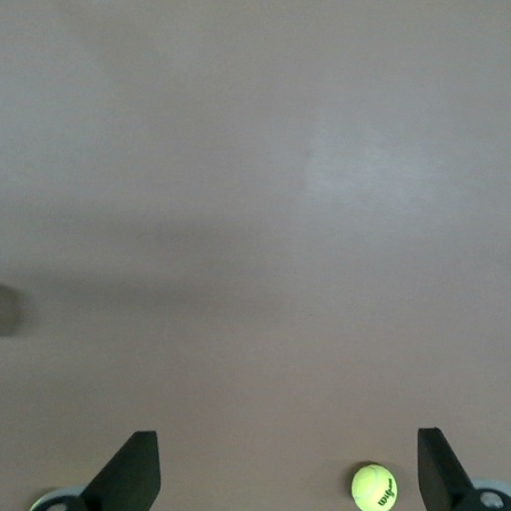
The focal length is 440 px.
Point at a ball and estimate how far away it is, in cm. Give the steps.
Position in the image: (374, 492)
Endpoints: (352, 489), (396, 489)
Apparent size = 396 - 352 = 44 px
Physical size ≈ 6.5 cm
Distance from the camera = focal length × physical size / apparent size = 440 × 6.5 / 44 = 65.0 cm
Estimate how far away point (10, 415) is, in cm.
62.5
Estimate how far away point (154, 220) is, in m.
0.591
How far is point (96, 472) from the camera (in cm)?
65.3
